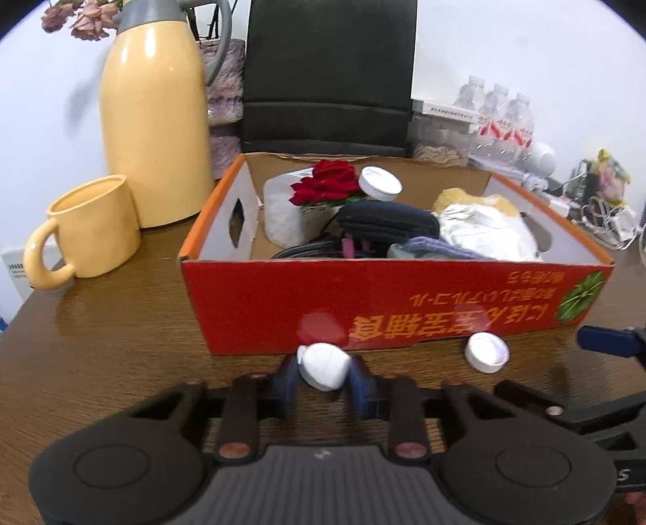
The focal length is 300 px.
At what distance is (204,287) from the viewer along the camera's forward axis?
14.0 centimetres

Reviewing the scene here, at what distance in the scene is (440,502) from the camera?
0.140ft

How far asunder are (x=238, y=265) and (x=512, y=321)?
0.187 m

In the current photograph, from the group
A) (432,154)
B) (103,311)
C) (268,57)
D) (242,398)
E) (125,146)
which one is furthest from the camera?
(432,154)

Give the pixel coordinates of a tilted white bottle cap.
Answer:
(325, 366)

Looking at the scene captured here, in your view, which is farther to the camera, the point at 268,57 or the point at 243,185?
the point at 268,57

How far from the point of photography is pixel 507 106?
447 mm

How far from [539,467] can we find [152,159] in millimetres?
371

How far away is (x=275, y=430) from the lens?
0.466 feet

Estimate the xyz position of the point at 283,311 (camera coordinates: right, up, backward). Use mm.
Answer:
(-21, -10, -154)

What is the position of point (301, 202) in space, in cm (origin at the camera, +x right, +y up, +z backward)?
(-1.6, 6.5, -21.2)

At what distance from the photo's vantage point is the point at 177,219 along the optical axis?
0.318 metres

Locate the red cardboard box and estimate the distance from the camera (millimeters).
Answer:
(250, 307), 150 millimeters

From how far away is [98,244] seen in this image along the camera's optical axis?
223 mm

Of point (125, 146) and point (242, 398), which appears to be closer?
point (242, 398)

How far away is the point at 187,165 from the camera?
0.981ft

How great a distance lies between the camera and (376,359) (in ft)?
0.596

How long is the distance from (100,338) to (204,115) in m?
0.276

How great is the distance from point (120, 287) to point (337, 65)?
40.9cm
